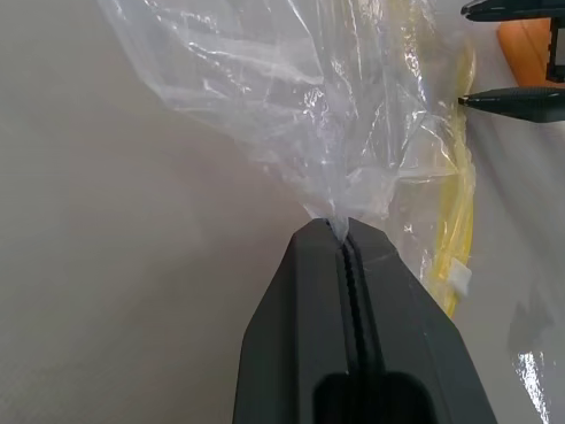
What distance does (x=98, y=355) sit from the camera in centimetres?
8.0

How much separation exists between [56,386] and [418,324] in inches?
2.31

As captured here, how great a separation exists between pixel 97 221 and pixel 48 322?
0.02m

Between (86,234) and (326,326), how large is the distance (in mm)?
48

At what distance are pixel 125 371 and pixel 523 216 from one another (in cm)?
22.0

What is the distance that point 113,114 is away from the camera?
0.302ft

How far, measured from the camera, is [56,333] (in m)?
0.08

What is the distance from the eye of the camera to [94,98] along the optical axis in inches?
3.58

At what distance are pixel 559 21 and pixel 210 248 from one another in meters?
0.21

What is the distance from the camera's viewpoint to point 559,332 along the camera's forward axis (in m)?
0.22

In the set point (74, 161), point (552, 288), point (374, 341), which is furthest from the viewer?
point (552, 288)

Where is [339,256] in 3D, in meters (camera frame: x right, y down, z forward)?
(0.010, 0.008, 0.078)

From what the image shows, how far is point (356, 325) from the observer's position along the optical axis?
0.218ft

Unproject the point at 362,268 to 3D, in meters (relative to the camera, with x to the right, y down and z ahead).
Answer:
(0.013, 0.009, 0.074)

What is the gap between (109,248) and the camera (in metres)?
0.09

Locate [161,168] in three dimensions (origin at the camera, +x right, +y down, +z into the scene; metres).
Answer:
(-0.025, -0.009, 0.095)

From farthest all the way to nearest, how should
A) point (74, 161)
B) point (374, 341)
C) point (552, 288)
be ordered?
point (552, 288) → point (74, 161) → point (374, 341)

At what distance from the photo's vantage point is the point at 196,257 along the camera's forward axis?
94 mm

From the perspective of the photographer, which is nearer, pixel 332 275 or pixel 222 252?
pixel 332 275

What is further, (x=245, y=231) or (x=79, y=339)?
(x=245, y=231)

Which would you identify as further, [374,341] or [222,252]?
[222,252]

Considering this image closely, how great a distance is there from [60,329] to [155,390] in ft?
0.07

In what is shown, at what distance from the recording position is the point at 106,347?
0.264 feet
